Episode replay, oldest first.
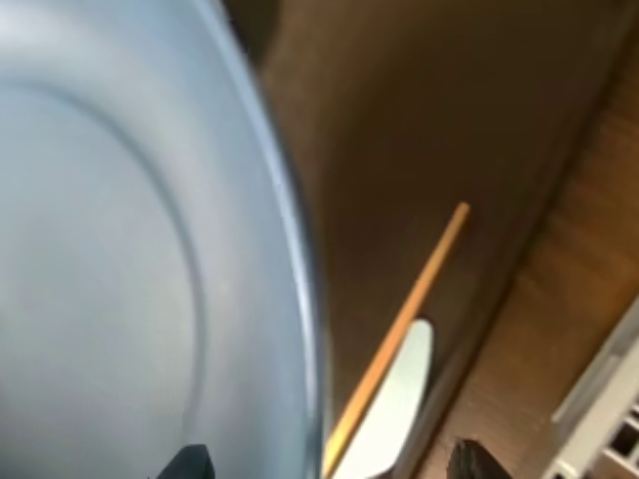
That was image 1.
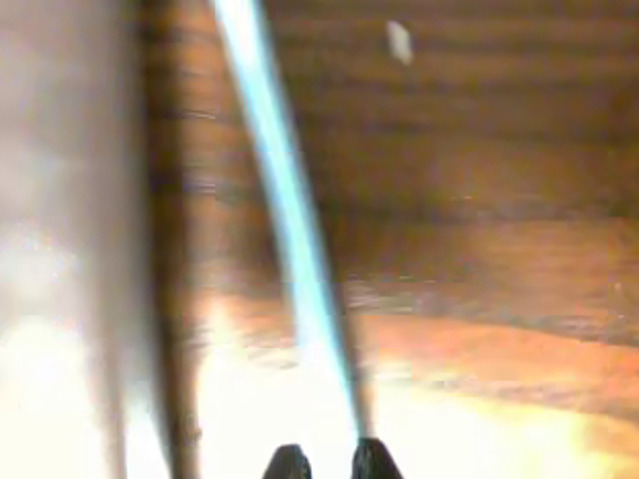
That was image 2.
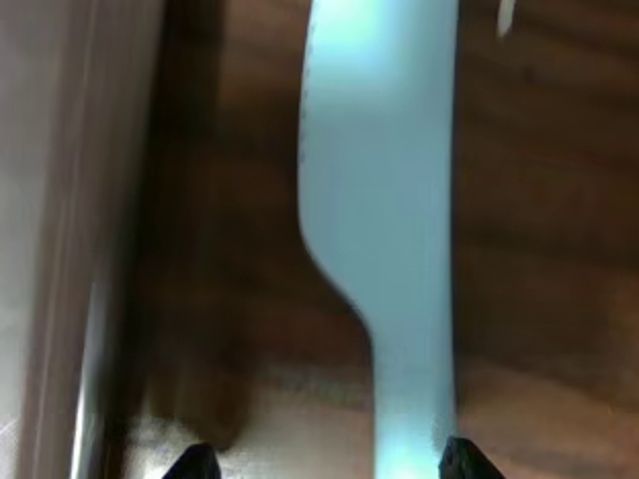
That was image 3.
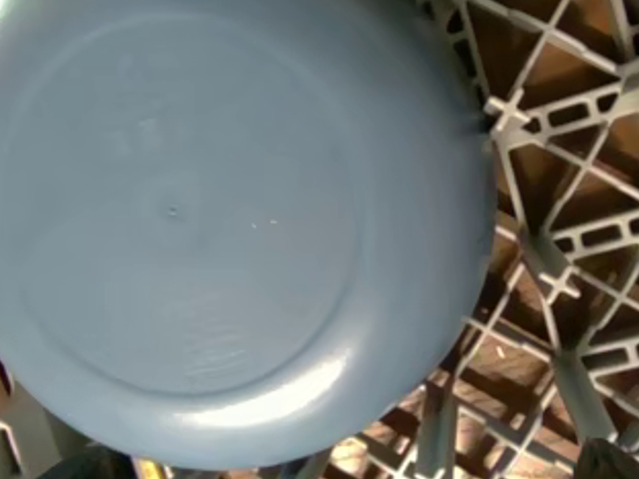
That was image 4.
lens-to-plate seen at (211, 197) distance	7.9 inches
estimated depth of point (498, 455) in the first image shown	11.8 inches
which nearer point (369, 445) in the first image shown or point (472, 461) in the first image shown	point (472, 461) in the first image shown
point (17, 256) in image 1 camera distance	6.2 inches
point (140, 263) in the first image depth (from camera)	5.8 inches
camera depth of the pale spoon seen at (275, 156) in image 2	5.0 inches
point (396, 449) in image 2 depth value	5.2 inches
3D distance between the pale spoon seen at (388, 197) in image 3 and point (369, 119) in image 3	0.5 inches
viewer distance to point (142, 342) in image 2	5.1 inches
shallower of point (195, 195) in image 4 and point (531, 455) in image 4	point (195, 195) in image 4
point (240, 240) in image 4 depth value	7.9 inches
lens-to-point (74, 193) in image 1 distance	6.0 inches
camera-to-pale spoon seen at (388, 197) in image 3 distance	4.0 inches
